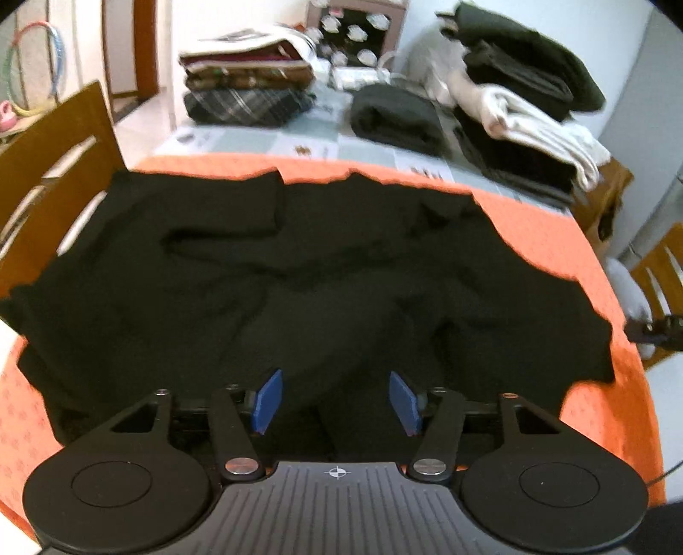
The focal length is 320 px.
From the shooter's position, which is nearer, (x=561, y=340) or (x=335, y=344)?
(x=335, y=344)

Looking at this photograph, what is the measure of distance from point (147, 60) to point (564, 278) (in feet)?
12.495

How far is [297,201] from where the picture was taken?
1.169 feet

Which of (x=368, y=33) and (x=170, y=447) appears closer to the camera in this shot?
(x=170, y=447)

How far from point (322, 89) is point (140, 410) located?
809 millimetres

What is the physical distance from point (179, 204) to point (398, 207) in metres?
0.258

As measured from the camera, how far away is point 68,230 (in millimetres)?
401

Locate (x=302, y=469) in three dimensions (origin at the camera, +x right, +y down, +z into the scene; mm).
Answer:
(-8, 36, 61)

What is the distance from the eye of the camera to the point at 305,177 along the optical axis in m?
0.408

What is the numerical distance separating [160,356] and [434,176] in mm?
463

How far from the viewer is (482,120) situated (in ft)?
1.376

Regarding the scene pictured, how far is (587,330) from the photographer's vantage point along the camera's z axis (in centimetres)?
31.9

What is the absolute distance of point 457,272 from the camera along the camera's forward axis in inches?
13.26

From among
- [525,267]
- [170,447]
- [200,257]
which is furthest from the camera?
[525,267]

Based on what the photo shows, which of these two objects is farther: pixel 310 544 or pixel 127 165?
pixel 127 165

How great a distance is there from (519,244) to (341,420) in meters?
0.363

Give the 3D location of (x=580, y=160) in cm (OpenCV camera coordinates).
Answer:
(47.8, -27.2, 45.4)

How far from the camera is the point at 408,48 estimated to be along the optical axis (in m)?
0.838

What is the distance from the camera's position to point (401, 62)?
33.20 inches

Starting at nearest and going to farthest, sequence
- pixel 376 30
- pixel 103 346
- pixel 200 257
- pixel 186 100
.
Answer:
pixel 103 346 < pixel 200 257 < pixel 186 100 < pixel 376 30

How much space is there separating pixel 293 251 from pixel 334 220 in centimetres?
6.8

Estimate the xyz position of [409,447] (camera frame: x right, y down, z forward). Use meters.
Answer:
(0.052, 0.109, 0.213)

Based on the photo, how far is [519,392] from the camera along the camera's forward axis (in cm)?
25.5
